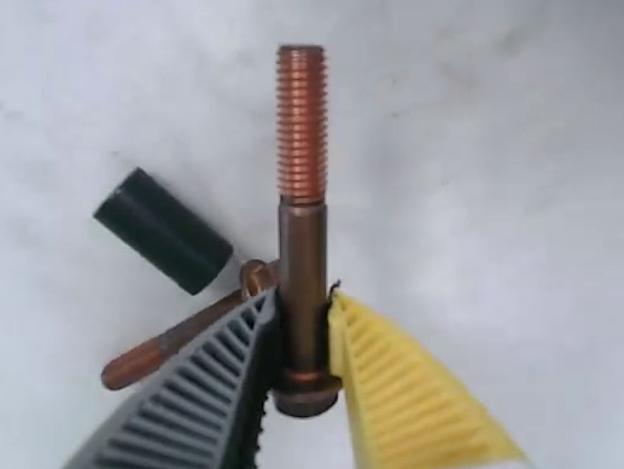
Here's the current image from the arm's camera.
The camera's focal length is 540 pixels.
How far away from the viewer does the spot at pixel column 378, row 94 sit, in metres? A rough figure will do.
0.14

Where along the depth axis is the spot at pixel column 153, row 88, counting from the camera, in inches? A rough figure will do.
6

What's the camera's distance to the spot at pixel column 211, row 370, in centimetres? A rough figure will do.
10

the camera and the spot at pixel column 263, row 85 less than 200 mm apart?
Yes.

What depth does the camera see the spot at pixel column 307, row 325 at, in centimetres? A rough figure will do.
12

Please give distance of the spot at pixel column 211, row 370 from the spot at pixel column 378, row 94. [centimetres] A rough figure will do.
8

